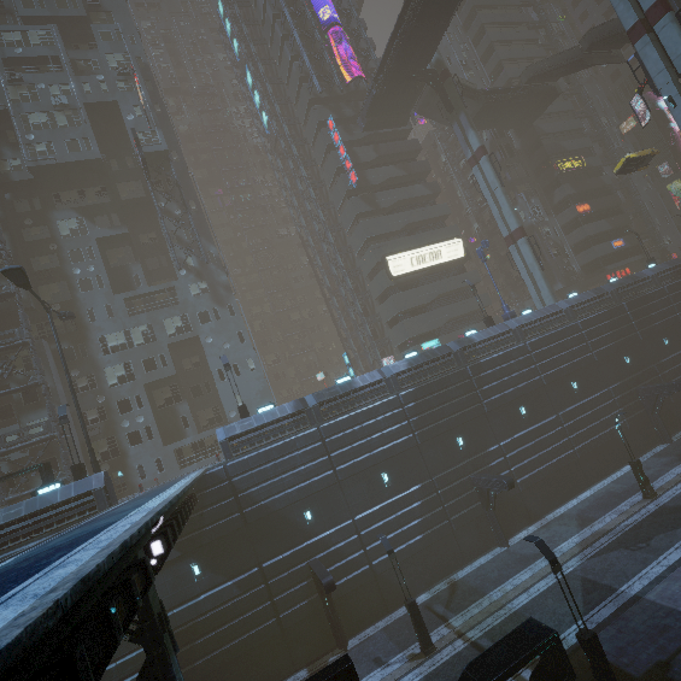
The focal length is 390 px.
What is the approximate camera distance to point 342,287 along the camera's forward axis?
46.9 metres

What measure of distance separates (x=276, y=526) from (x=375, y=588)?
7198 mm

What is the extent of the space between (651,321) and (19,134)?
58681 mm

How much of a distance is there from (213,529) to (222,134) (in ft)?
238

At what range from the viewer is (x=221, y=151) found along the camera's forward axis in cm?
7133

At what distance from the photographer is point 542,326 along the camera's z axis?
1261 inches

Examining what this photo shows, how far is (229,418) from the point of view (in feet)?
119

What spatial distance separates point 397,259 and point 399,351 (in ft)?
33.9

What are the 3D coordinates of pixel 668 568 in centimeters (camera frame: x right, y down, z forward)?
(1538, 1071, 1764)

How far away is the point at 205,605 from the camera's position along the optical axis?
65.3ft

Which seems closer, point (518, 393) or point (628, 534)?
point (628, 534)

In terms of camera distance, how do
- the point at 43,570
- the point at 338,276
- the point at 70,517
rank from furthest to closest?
the point at 338,276
the point at 70,517
the point at 43,570

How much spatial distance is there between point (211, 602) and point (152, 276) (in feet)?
110

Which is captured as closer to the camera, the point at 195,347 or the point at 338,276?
the point at 195,347

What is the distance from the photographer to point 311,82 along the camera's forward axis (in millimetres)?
44749

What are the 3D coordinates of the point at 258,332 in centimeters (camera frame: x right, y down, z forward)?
(-1344, -126, 6329)

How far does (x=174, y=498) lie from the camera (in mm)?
8170

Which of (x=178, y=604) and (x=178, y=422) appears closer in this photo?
(x=178, y=604)

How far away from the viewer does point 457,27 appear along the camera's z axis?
58362 mm

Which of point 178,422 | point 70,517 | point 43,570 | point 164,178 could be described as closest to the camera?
point 43,570

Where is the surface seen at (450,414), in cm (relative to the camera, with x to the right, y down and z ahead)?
(773, 523, 2698)

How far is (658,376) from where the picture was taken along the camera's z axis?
33.6 meters

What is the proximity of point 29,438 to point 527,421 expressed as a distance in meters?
38.2
